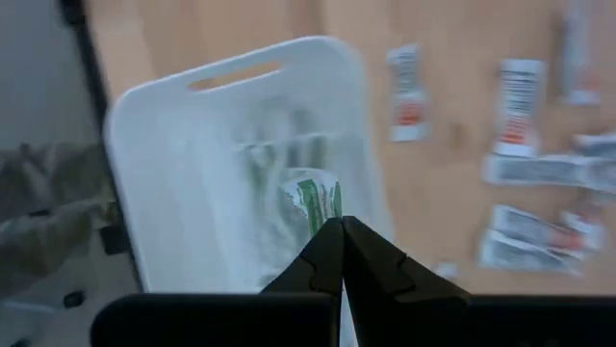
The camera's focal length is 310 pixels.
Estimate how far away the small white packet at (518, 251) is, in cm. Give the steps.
Real size ≈ 5.9 cm
Edges: (481, 247), (574, 258)
Size in pixels = √((574 - 481)² + (258 - 247)²) = 94 px
Depth = focal length · real size / size in pixels = 310 · 5.9 / 94 = 19.5 cm
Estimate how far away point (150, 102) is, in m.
0.182
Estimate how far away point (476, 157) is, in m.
0.210
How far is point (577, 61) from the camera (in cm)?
19.5
